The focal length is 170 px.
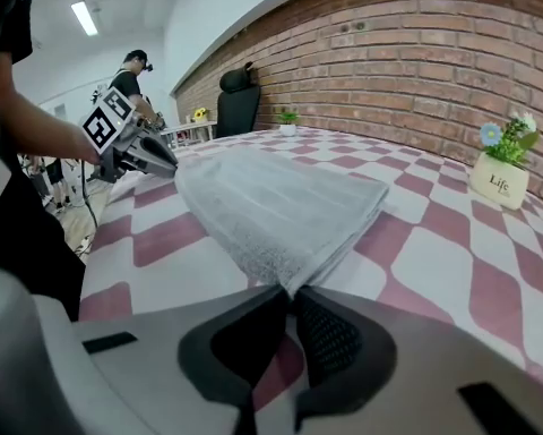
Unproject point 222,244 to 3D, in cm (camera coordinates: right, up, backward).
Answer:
(-4.8, -2.6, -16.6)

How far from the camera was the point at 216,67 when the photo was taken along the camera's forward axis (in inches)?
51.27

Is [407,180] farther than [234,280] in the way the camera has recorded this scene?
Yes

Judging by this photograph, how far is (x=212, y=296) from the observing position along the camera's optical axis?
123 mm

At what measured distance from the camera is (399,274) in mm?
114

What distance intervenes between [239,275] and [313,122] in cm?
83.5

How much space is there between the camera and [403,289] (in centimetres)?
10.4

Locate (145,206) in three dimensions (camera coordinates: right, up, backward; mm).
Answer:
(-199, 14, -242)

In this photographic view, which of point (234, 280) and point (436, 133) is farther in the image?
point (436, 133)

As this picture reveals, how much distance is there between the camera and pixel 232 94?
1023 millimetres

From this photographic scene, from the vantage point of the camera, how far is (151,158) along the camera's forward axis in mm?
275

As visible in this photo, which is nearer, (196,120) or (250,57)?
(250,57)

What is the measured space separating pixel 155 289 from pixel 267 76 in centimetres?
117.6

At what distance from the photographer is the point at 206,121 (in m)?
1.840

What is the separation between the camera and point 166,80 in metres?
2.936

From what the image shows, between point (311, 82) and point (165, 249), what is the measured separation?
879 millimetres

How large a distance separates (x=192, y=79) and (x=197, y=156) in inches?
97.93

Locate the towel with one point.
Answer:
(273, 202)
